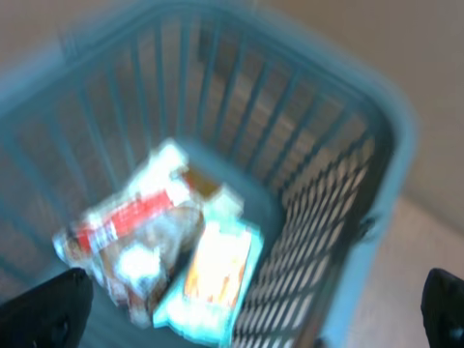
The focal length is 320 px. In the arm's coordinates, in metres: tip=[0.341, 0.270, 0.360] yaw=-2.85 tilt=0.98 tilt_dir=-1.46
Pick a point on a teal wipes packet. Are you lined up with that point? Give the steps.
Teal wipes packet: at (198, 309)
Spot straight below the gripper: (182, 324)
Offset right in the image ≈ 0.013 m
Offset up in the image ≈ 0.013 m
Image right, in the arm's axes = (cos(yaw), sin(yaw)) = (cos(-2.85), sin(-2.85)) = (-0.958, -0.287)
Image up, in the arm's axes = (-sin(yaw), cos(yaw)) = (0.287, -0.958)
Move = offset right * image right + offset up * image up = 0.013 * (-0.958, -0.287) + 0.013 * (0.287, -0.958) = (-0.009, -0.016) m
New position = tip + move = (0.341, 0.270) + (-0.009, -0.016) = (0.332, 0.254) m
Length of the move = sqrt((-0.009)^2 + (-0.016)^2) = 0.018 m
Lined up (within 0.02 m)? 0.018 < 0.02, so yes
